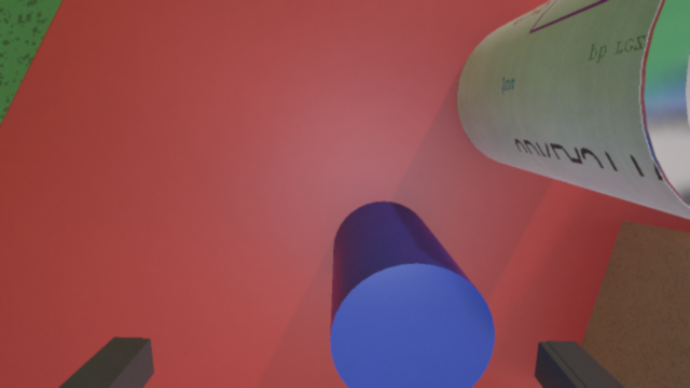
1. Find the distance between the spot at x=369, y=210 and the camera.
18.1 cm
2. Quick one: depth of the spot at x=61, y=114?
18.4 cm
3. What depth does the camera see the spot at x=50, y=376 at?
21.1 cm
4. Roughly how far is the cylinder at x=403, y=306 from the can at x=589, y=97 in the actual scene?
7.2 cm
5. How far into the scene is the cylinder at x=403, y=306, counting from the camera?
11.6 cm
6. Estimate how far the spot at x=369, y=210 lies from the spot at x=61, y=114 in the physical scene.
15.1 cm
